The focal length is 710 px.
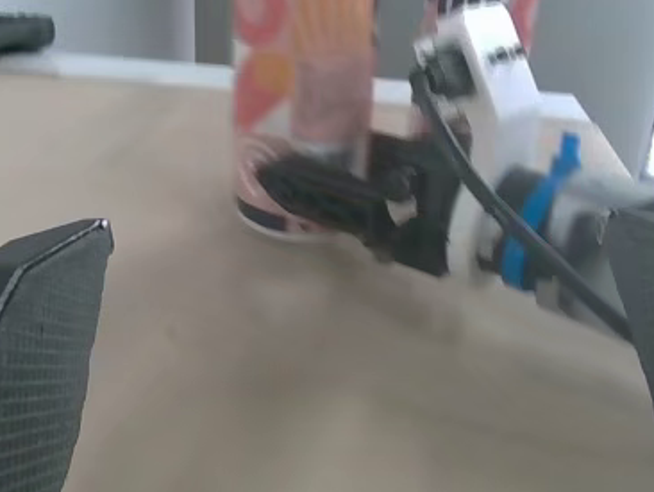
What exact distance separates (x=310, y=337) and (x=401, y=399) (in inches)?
2.03

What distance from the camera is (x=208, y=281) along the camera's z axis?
1.107 ft

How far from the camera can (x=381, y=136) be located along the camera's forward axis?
1.169ft

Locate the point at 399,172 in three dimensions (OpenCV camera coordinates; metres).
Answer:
(0.030, -0.032, 0.302)

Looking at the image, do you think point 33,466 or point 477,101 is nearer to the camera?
point 33,466

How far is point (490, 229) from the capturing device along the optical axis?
0.926 feet

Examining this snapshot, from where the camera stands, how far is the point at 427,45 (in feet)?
0.942

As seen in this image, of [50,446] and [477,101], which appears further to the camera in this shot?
[477,101]

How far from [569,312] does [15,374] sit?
0.240m

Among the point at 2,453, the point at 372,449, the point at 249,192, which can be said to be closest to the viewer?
the point at 2,453

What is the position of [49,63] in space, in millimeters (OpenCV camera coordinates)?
(-270, -177, 665)

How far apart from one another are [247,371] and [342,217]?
80mm

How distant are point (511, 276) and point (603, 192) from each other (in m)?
0.047

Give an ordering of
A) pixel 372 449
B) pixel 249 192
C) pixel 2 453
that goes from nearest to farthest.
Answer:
pixel 2 453
pixel 372 449
pixel 249 192

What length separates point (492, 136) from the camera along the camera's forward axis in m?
0.276

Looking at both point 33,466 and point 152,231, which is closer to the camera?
point 33,466

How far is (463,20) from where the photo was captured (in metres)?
0.275

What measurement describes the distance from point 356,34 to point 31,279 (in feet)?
0.918

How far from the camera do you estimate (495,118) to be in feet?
0.895

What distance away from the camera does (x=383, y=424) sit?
0.877 feet

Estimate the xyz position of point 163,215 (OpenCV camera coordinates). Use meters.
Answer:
(-0.091, -0.017, 0.386)

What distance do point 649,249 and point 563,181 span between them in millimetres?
189

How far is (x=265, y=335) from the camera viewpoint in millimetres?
309
